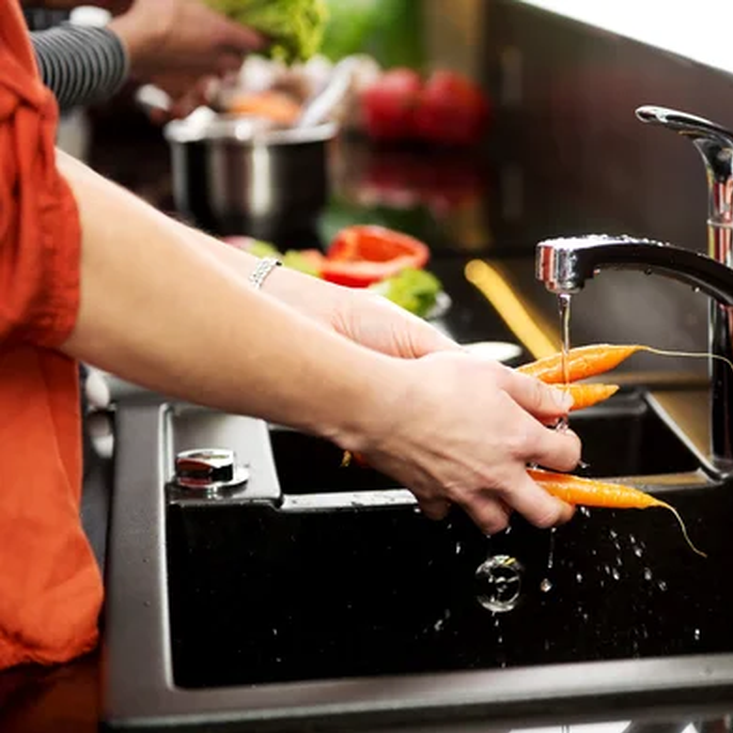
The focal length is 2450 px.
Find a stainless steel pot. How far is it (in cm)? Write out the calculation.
Position in the image: (249, 173)
Edge pixels: (173, 168), (327, 179)
Span in the image = √((327 − 173)² + (179 − 168)²) = 154 px
Real span ≈ 15.0 cm
Distance from the camera = focal length × real span ÷ span in the image = 2450 × 15.0 ÷ 154 = 238.6 cm
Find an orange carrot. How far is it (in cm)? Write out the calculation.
Position in the image: (602, 495)
Edge pixels: (529, 472), (703, 553)
Span in the image = √((703 − 529)² + (553 − 472)²) = 192 px
Real span ≈ 11.0 cm
Distance from the camera = focal length × real span ÷ span in the image = 2450 × 11.0 ÷ 192 = 140.4 cm
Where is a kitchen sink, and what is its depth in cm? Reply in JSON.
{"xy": [525, 594], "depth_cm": 146.5}
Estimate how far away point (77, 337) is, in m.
1.152
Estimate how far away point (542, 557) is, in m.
1.483
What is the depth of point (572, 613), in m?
1.458
